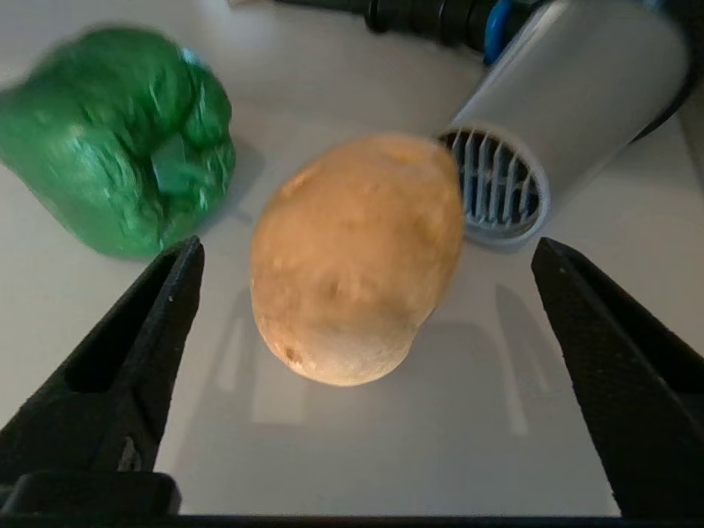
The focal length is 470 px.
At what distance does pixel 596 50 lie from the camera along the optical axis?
0.169m

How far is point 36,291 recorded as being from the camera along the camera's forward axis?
16.6 cm

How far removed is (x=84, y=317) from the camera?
16.0 centimetres

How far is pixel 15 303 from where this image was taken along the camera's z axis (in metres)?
0.162

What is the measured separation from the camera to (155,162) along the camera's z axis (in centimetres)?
17.1

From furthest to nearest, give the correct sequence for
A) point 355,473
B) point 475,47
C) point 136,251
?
point 475,47 → point 136,251 → point 355,473

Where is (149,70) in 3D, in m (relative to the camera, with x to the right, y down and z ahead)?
(-0.074, -0.071, 0.168)

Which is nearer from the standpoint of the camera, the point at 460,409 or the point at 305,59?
the point at 460,409

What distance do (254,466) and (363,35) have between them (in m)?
0.267

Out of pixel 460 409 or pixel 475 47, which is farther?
pixel 475 47

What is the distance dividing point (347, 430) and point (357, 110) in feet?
0.560

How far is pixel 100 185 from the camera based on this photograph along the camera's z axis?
0.159 m

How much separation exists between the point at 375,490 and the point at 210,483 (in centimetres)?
4.5

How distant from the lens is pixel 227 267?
0.177 metres

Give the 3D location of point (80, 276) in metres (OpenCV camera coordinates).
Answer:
(-0.102, 0.005, 0.172)

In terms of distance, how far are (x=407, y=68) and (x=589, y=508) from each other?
0.234 metres

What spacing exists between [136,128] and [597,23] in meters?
0.168

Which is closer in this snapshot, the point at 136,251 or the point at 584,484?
the point at 584,484

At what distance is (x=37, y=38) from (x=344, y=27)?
199 mm

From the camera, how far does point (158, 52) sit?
0.174 meters

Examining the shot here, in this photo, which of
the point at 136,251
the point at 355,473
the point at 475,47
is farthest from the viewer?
the point at 475,47

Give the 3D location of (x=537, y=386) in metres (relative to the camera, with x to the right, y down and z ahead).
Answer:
(0.058, 0.038, 0.149)

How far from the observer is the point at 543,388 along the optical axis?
14.9 centimetres
